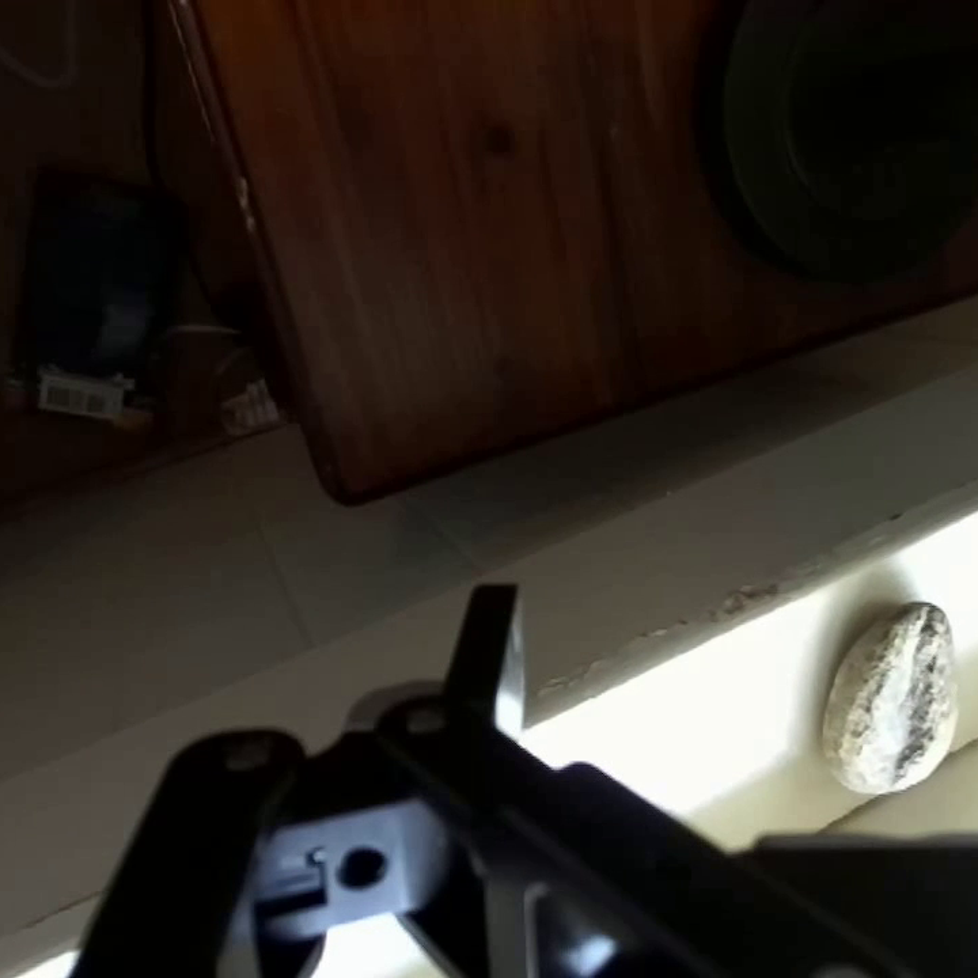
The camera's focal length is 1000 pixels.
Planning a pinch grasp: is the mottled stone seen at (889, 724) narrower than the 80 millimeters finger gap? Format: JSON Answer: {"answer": true}
